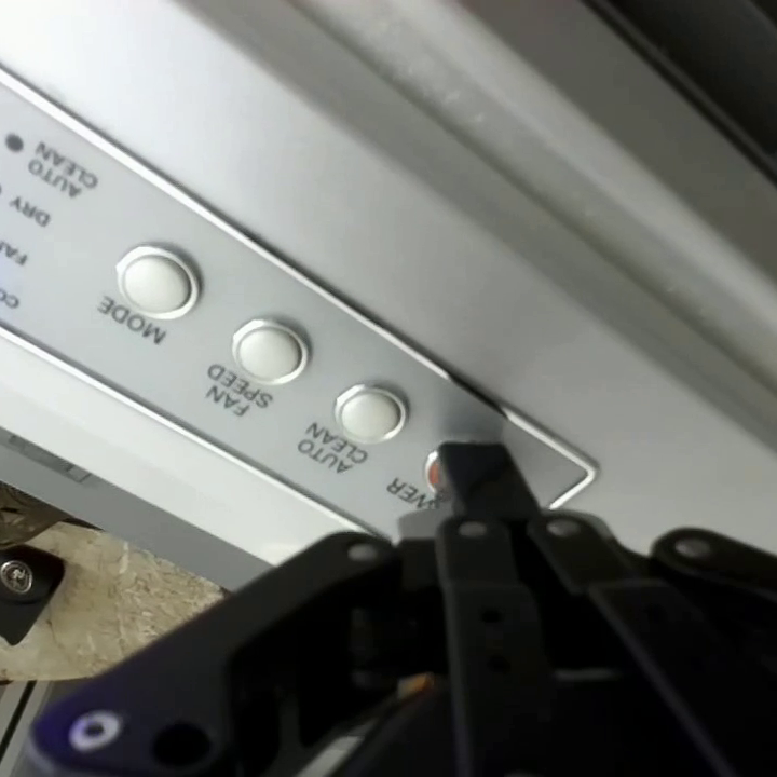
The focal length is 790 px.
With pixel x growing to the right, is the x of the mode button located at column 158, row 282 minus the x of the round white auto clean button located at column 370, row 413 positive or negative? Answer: Negative
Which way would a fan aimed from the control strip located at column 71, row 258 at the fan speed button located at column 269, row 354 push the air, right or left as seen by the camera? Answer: Right
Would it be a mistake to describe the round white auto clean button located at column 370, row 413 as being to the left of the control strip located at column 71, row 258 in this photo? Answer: Yes
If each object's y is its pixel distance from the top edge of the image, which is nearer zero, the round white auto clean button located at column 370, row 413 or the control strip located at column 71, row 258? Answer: The control strip
